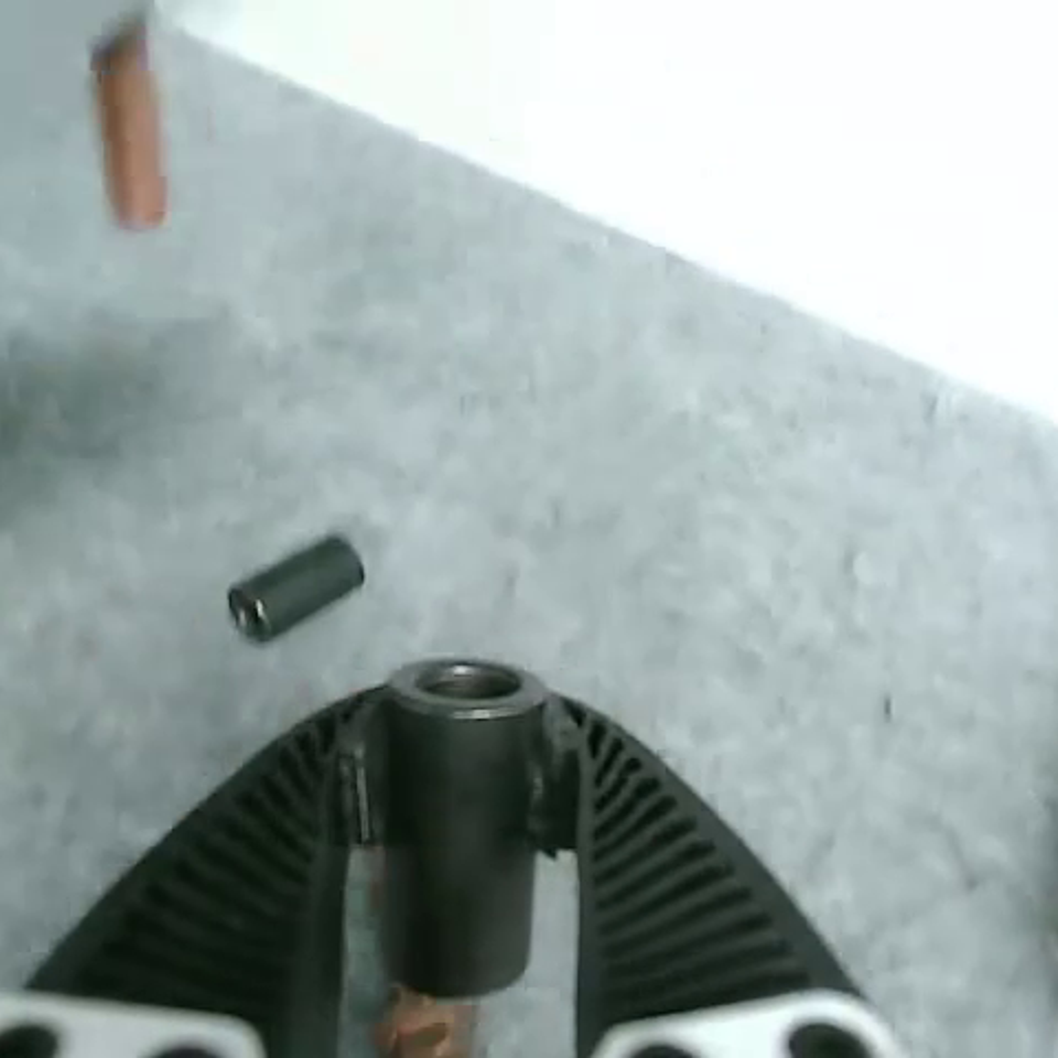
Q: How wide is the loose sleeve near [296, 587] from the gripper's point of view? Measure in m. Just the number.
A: 0.017
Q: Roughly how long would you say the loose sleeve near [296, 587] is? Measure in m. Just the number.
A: 0.037
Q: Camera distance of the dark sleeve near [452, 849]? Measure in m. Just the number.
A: 0.114
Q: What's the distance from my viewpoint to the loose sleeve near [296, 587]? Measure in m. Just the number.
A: 0.262
